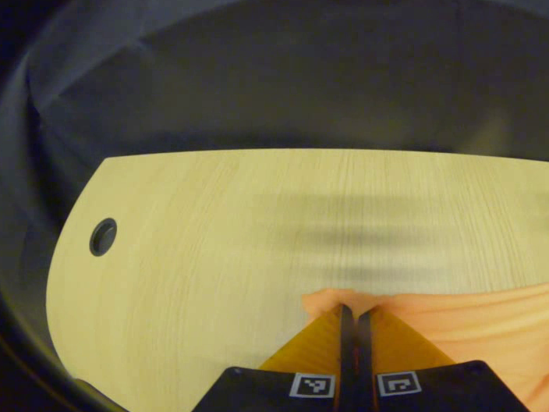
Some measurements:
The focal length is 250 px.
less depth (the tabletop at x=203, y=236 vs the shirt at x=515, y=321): shirt
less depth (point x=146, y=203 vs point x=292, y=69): point x=292, y=69
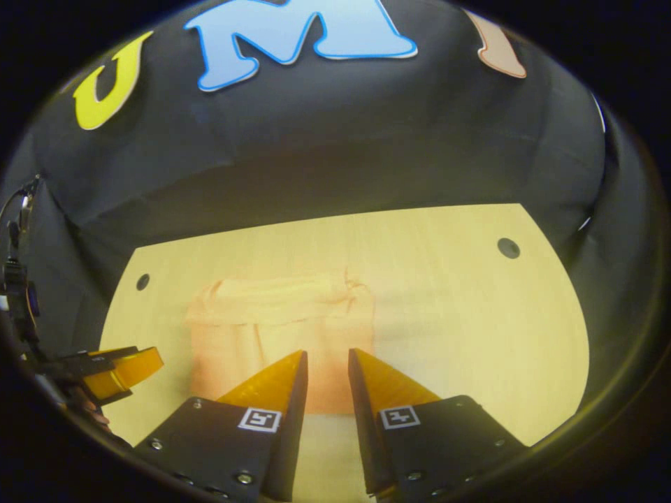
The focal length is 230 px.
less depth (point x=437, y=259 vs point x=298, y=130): point x=298, y=130
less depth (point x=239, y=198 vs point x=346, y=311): point x=346, y=311
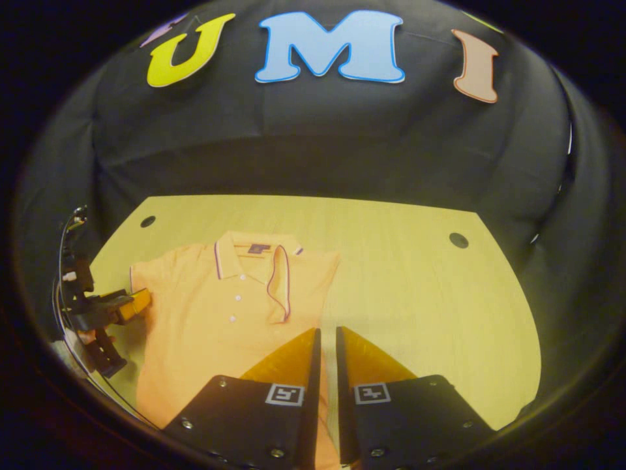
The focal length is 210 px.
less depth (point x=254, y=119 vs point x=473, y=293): point x=473, y=293
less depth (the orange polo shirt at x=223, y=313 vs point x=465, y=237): orange polo shirt at x=223, y=313
